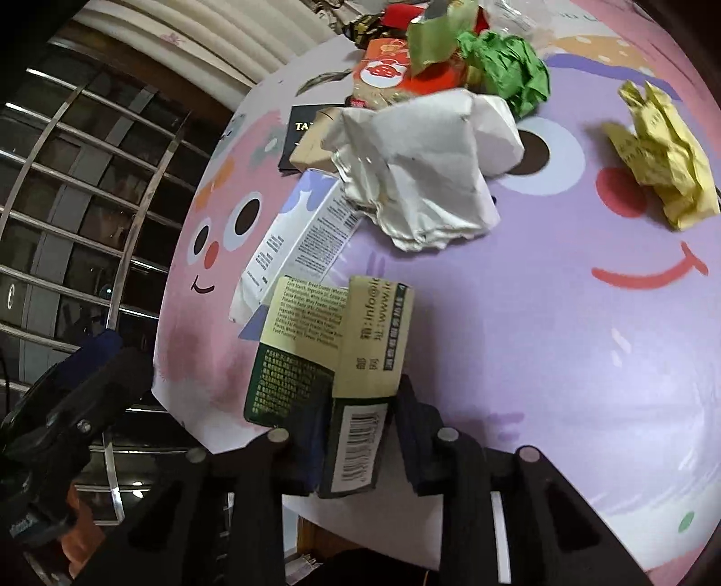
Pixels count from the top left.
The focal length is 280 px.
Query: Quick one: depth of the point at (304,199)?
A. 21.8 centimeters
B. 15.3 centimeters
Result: B
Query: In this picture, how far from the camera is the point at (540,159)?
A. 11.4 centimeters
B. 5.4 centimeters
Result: A
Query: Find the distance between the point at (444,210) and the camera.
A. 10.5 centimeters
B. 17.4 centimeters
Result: A
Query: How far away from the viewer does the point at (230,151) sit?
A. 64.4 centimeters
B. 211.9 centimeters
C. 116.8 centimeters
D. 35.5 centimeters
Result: D
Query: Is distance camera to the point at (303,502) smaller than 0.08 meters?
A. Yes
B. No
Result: B
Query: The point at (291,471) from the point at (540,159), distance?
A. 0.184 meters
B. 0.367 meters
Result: A
